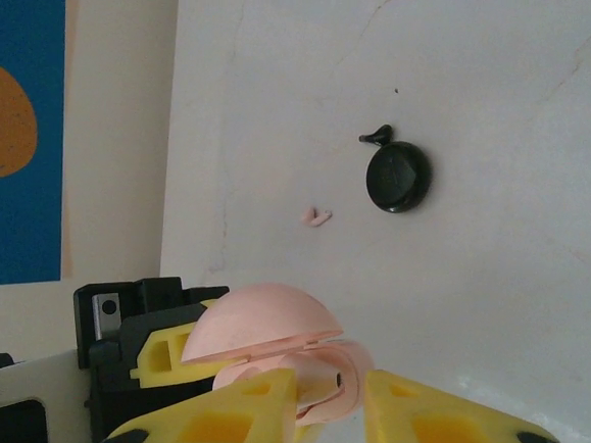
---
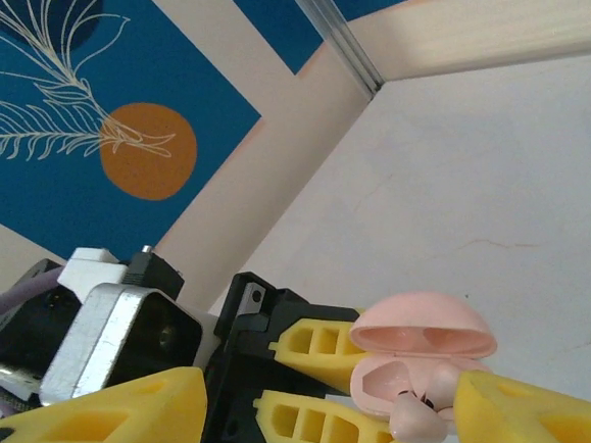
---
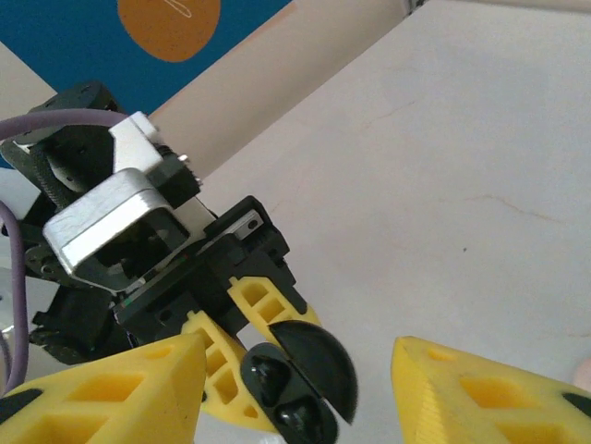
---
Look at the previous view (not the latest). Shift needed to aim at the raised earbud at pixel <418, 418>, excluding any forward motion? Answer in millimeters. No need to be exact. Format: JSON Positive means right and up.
{"right_mm": 26, "up_mm": -27}
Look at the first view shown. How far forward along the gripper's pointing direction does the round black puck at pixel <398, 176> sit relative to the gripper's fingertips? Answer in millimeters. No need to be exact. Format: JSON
{"answer_mm": 192}
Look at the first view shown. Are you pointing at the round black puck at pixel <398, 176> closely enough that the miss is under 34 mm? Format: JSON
{"answer": false}
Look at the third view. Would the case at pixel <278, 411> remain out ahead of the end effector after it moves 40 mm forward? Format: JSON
{"answer": false}
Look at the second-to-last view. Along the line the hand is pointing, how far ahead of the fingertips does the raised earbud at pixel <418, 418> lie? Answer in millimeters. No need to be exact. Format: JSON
{"answer_mm": 14}
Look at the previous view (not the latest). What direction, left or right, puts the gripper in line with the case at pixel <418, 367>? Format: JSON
{"answer": "right"}
